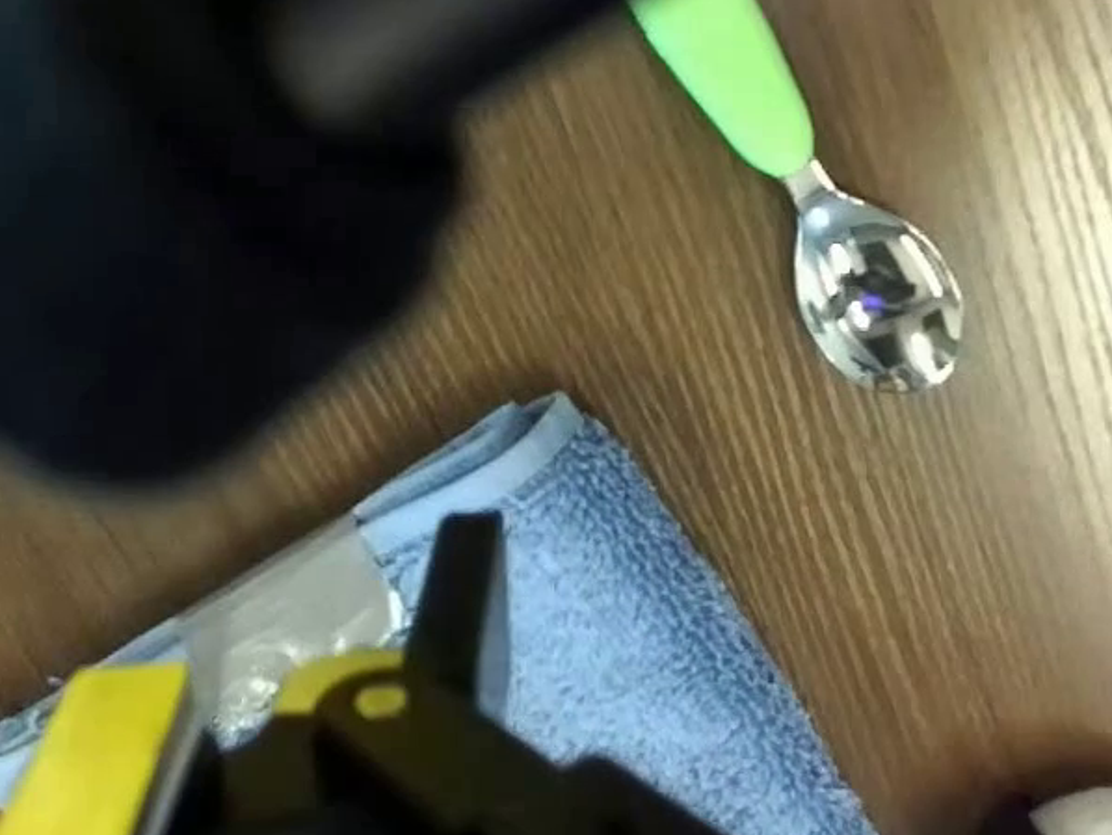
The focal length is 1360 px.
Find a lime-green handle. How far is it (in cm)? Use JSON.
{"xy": [696, 25], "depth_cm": 26.5}
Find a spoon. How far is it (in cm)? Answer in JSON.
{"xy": [878, 294], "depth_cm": 26.9}
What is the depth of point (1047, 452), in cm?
30.0
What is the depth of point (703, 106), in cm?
27.2
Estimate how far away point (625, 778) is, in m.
0.10
